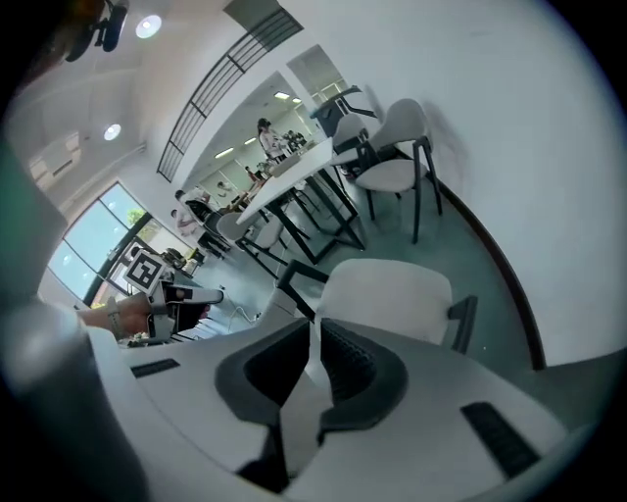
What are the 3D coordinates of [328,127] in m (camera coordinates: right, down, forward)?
(0.163, -1.474, 1.520)

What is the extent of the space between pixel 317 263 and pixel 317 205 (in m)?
0.990

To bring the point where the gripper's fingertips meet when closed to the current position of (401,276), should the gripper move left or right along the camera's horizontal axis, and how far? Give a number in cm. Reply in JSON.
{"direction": "right", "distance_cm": 27.6}

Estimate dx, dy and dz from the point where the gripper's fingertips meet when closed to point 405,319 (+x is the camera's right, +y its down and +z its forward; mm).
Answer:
(253, 142, 241)

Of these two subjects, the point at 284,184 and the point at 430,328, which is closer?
the point at 430,328

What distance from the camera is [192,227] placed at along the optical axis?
6.819 feet

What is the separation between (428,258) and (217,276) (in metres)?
3.333

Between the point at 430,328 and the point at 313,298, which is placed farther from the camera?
the point at 313,298

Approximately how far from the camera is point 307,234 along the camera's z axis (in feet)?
5.597

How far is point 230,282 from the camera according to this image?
6.885 feet

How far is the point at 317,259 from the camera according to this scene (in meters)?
1.297

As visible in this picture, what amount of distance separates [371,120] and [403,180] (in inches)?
53.73

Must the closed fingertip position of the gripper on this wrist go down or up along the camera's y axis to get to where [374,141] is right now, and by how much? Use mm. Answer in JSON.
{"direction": "up", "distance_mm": 806}

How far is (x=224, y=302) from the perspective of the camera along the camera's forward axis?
1841mm

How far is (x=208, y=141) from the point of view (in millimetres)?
2828

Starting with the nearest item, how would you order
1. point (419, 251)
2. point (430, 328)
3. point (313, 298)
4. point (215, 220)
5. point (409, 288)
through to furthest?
point (430, 328)
point (409, 288)
point (419, 251)
point (313, 298)
point (215, 220)

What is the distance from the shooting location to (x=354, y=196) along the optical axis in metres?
1.645

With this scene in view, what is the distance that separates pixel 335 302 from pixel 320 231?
1.131 m

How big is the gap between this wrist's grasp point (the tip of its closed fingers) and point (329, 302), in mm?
446

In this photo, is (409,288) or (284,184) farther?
(284,184)

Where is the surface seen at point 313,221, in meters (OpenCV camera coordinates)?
(-0.024, -0.275, 1.480)

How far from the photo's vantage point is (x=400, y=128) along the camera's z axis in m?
0.710

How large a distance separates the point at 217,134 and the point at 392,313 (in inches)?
188.47

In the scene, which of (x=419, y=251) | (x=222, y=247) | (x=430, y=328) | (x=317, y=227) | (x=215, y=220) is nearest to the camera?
(x=430, y=328)

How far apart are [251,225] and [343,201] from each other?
0.927m

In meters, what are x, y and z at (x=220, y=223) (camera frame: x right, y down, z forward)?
(-0.849, -0.227, 1.193)

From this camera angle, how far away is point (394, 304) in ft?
1.277
